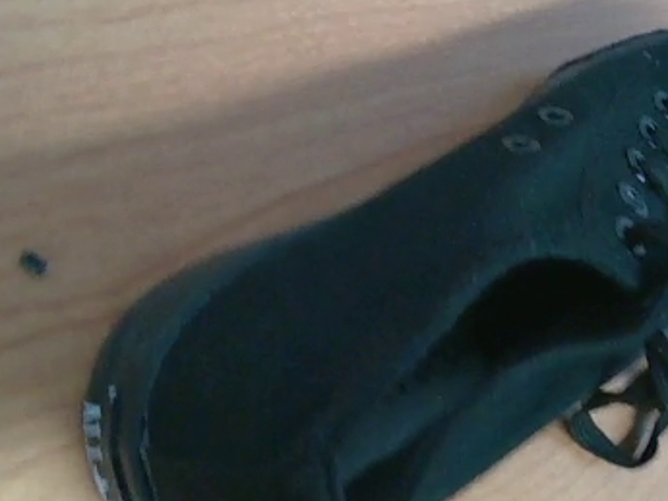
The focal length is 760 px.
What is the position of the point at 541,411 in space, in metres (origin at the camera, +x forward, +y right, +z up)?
(0.156, 0.044, -0.034)

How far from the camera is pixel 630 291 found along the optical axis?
0.15 meters

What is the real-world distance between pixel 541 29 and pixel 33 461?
196mm

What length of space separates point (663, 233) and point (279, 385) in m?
0.10

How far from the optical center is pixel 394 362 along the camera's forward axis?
10.8 cm

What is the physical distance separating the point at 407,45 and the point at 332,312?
11.3cm

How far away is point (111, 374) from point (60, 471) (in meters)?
0.02

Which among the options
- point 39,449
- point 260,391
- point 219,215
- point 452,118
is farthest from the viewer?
point 452,118

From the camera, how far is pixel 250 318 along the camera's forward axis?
0.12 metres

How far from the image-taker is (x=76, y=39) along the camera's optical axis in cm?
15.8

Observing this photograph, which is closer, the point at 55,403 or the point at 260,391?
the point at 260,391

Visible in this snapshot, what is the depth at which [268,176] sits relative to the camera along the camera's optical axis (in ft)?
0.58

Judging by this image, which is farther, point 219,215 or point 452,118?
point 452,118

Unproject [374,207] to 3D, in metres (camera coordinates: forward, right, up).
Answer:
(0.144, 0.008, 0.008)

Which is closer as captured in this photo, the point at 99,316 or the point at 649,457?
the point at 99,316

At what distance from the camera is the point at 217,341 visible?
0.12 meters

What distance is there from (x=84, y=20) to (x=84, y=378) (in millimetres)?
71

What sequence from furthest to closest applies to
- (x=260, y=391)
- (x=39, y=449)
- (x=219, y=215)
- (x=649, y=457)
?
1. (x=649, y=457)
2. (x=219, y=215)
3. (x=39, y=449)
4. (x=260, y=391)

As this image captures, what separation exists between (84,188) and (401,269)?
0.07m

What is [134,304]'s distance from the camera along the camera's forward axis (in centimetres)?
15.3

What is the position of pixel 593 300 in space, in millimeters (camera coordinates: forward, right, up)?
(150, 53, -10)

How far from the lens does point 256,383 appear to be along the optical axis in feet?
0.37

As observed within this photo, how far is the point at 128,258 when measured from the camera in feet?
0.51
